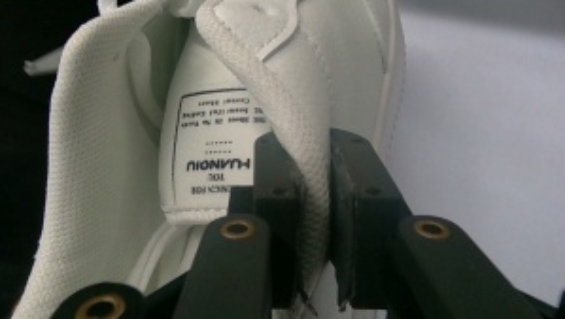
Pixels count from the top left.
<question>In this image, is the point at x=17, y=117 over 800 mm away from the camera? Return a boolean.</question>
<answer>True</answer>
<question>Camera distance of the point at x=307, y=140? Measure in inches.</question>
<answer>3.8 in.</answer>
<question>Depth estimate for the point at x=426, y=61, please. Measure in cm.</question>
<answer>Estimated at 27.3 cm.</answer>
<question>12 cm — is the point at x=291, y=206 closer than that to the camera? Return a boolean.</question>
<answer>True</answer>
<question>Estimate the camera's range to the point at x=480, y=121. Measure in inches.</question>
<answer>That's 9.3 in.</answer>
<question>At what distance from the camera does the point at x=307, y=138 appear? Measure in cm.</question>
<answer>Around 9.6 cm.</answer>
